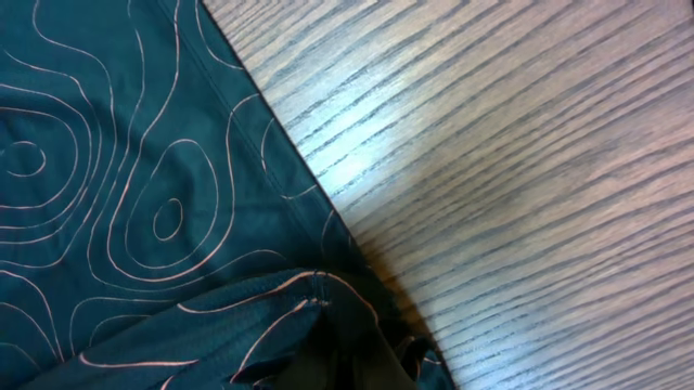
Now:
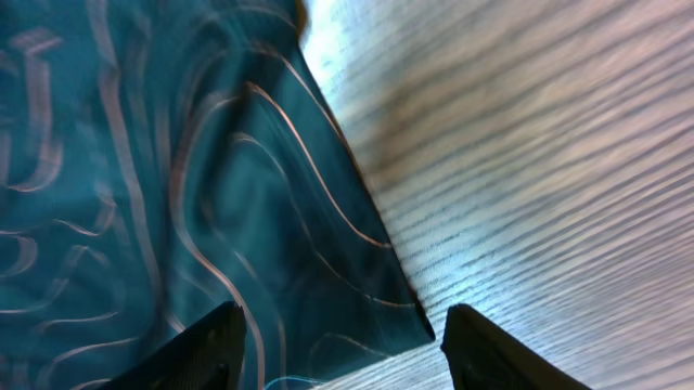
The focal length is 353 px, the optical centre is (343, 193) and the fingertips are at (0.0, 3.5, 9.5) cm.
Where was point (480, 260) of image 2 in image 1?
[517, 376]
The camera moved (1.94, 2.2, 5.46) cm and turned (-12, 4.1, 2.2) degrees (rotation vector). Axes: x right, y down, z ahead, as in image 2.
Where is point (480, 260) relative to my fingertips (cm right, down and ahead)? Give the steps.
Match in image 1: (517, 376)
Lens distortion: small, but the point shifts too little to triangulate reliably
Estimated depth ~ 14.2 cm
Right of the camera = (x - centre x) * depth / focal length = (480 - 343) * 14.2 / 353 = 5.5 cm
Down from the camera = (y - centre y) * depth / focal length = (260 - 193) * 14.2 / 353 = 2.7 cm
From the fingertips = (right, down, depth) - fingertips = (5.5, 2.7, 14.2) - (0.0, 3.5, 9.5) = (5.5, -0.8, 4.7) cm
If I closed now, would that point be between the fingertips? no
